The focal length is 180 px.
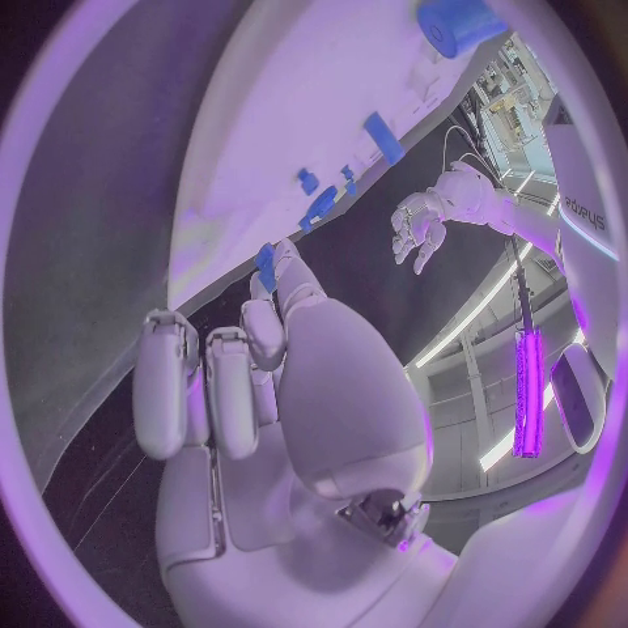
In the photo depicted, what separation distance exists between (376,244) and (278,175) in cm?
114.6

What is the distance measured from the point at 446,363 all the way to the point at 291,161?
11.655 feet

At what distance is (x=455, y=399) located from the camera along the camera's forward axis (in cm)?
213.9

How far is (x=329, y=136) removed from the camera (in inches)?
3.66

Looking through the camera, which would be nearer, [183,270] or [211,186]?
[211,186]

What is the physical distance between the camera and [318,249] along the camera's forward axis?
3.518 feet

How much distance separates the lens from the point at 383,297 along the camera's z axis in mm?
1206

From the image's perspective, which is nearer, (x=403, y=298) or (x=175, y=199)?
(x=175, y=199)

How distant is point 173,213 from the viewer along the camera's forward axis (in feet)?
0.237

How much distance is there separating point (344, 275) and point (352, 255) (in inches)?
4.67

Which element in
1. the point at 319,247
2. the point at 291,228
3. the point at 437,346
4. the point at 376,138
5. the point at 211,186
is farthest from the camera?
the point at 437,346

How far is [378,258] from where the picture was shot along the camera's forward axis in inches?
44.25

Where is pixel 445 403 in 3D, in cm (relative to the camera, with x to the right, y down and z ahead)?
(228.0, 120.2, 226.2)

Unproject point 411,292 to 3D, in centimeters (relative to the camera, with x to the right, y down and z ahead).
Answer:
(76.1, -12.3, 116.9)

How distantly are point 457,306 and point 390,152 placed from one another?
154.7 cm

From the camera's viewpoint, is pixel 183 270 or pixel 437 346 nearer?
pixel 183 270

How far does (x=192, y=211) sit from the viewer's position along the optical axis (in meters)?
0.074

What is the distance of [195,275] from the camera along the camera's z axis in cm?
14.1

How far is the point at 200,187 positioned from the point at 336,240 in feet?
3.596

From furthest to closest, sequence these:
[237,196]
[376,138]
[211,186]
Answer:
[376,138]
[237,196]
[211,186]

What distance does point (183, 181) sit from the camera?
0.199ft

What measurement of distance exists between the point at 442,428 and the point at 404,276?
2.427 meters

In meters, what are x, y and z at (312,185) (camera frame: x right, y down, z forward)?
(0.003, -0.072, 0.112)
